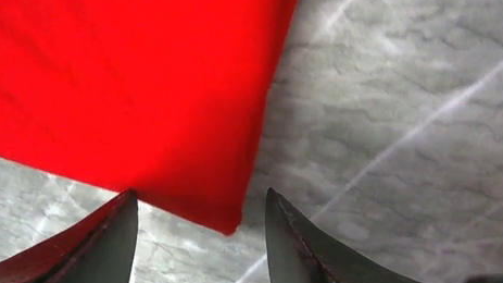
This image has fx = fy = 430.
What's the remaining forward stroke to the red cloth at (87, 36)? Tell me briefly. Around 3.5 cm to go.
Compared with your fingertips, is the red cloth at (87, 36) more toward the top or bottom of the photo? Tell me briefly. The red cloth at (87, 36) is closer to the top edge than the fingertips.
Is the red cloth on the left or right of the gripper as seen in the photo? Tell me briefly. Easy: left.
